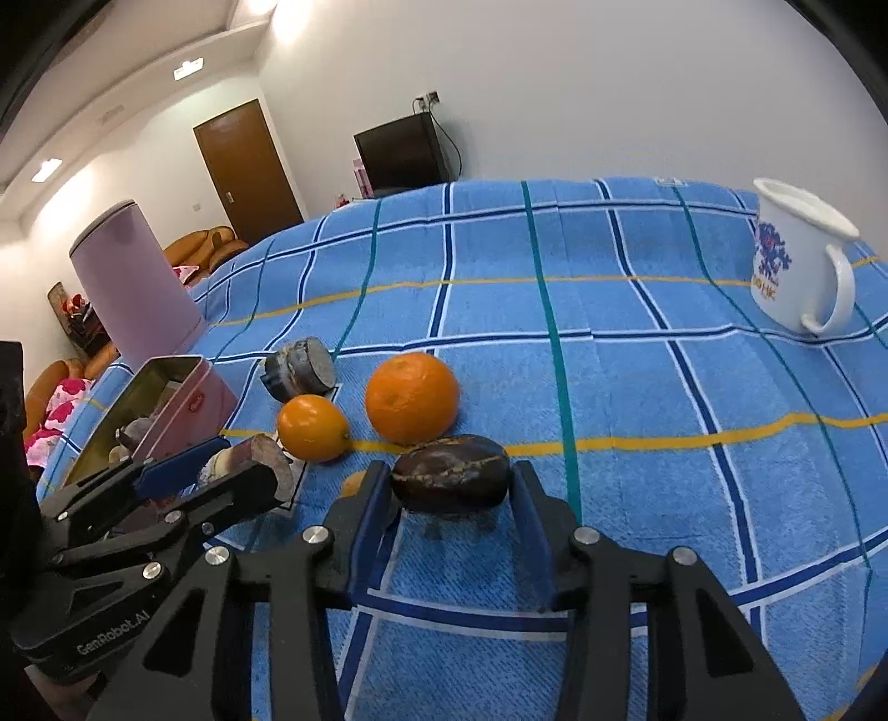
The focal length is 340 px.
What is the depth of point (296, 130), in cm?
253.9
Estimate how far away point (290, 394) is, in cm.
19.9
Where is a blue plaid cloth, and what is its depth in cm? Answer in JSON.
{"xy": [637, 389], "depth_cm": 15.8}
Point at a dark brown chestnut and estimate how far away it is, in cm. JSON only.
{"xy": [450, 480], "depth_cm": 10.5}
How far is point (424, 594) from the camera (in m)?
0.114
